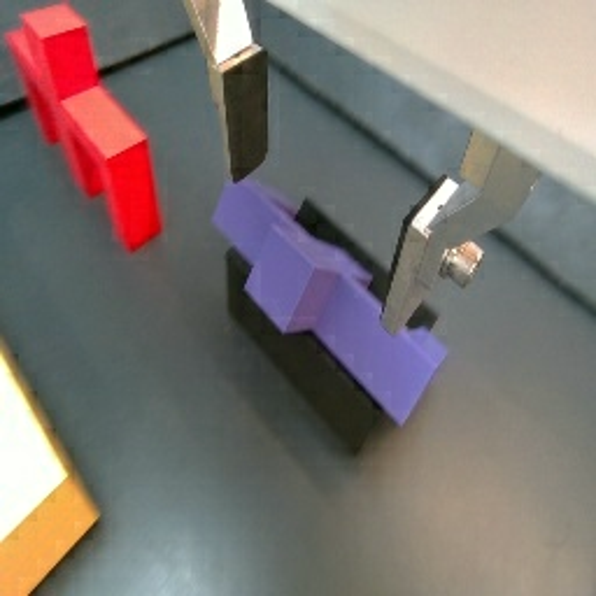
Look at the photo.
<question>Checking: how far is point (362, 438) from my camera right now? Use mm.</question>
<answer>218 millimeters</answer>
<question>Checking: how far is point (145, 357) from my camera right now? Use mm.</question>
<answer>247 millimeters</answer>
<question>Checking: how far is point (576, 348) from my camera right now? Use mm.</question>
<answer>300 millimeters</answer>
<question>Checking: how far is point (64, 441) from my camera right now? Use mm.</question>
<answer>215 millimeters</answer>
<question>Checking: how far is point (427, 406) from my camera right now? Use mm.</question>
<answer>257 millimeters</answer>
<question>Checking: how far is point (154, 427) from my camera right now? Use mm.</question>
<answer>226 millimeters</answer>
